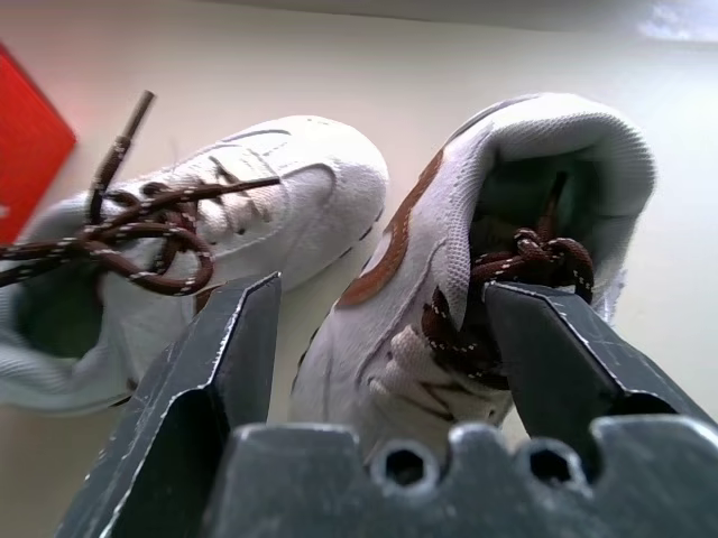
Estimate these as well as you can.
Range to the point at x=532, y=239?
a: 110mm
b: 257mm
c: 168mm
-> a
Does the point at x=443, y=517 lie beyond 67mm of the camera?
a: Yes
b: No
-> b
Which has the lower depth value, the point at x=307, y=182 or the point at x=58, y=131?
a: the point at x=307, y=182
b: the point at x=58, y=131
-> a
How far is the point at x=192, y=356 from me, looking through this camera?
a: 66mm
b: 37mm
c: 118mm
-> a
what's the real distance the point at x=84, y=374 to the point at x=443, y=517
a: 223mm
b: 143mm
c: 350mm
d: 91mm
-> b
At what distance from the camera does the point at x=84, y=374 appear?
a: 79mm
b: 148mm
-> b
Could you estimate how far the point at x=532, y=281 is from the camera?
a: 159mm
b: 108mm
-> b
